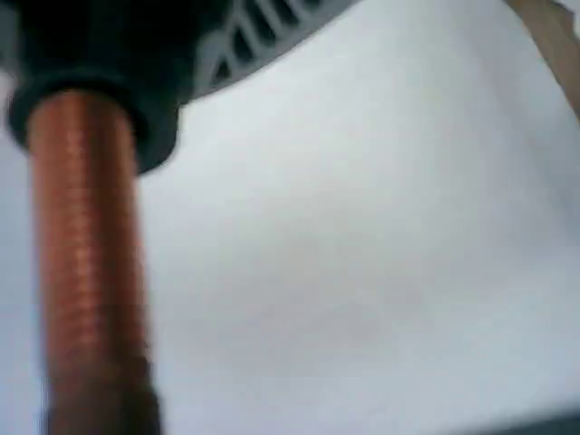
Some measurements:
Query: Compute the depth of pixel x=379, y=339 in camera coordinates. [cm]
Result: around 23 cm
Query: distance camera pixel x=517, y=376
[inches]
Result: around 8 in
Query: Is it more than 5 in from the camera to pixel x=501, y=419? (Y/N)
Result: Y
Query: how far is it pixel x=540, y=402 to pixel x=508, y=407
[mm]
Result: around 16 mm
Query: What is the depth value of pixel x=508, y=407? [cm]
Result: around 20 cm
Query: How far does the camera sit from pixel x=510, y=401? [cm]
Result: around 20 cm
